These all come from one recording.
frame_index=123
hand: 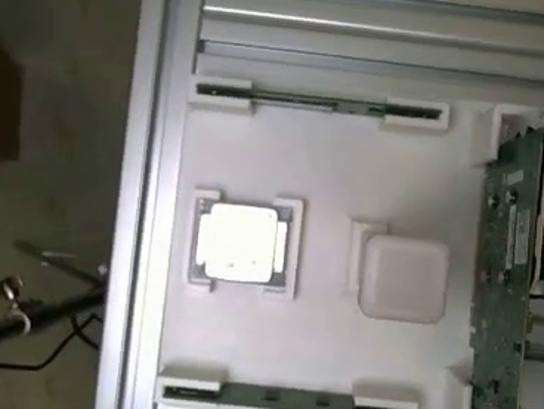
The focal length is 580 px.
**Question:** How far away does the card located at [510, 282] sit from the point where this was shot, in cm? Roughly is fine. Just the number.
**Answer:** 27

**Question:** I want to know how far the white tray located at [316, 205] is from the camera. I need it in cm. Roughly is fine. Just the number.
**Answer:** 34

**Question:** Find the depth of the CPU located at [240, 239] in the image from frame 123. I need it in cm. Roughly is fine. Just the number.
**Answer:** 33

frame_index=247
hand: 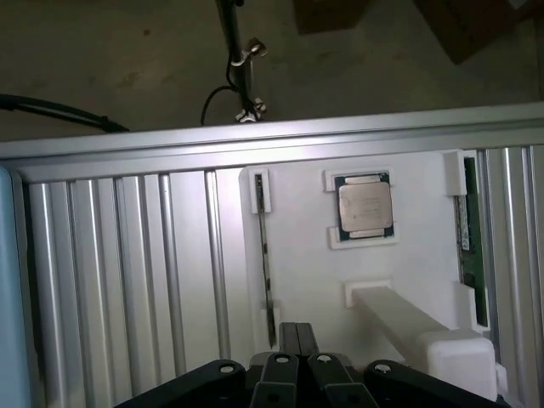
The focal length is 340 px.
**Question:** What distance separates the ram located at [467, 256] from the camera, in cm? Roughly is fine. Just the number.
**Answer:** 27

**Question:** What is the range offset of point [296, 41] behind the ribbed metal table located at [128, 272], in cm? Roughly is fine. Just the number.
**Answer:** 87

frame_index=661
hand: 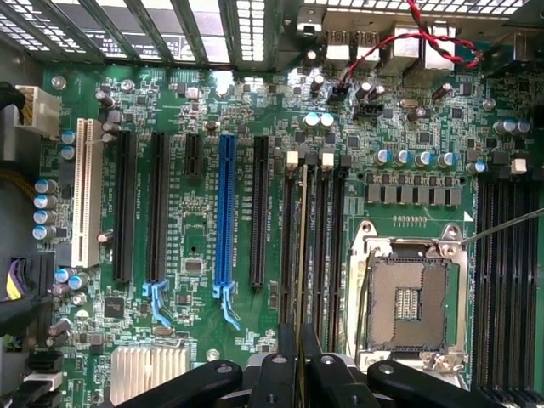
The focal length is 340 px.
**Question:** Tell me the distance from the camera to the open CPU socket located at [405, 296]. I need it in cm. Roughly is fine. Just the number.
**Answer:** 21

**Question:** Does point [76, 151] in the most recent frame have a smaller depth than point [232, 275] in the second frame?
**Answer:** Yes.

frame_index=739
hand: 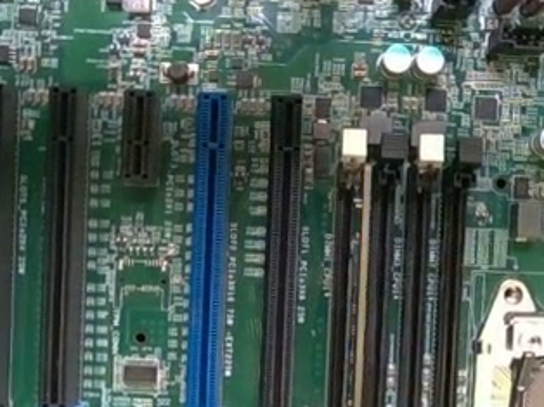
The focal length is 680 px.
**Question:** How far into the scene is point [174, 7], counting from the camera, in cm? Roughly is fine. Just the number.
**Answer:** 20

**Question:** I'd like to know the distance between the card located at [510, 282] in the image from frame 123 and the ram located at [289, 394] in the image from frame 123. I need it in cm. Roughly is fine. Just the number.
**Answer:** 14

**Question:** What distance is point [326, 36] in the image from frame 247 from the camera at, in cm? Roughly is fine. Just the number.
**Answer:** 116

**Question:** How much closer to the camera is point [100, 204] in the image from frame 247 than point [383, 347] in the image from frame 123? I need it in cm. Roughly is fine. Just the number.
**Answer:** 5

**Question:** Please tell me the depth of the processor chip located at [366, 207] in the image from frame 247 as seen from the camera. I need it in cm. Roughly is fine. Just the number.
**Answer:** 27

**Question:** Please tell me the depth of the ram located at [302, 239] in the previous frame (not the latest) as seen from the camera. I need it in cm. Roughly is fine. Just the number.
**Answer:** 21

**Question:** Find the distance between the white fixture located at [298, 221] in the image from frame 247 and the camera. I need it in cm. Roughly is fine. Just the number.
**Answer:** 28

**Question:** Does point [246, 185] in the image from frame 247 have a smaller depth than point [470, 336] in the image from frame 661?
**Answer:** No.

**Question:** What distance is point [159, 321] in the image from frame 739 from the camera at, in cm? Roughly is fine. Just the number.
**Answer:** 20

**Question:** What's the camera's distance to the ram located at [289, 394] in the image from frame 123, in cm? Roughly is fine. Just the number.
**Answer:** 33

